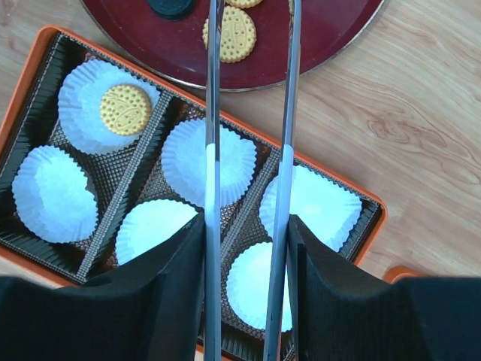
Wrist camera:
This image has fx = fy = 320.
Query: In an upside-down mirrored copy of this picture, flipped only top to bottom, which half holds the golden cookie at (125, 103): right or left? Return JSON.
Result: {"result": "left"}
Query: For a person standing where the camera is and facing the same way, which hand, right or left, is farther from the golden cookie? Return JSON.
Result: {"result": "right"}
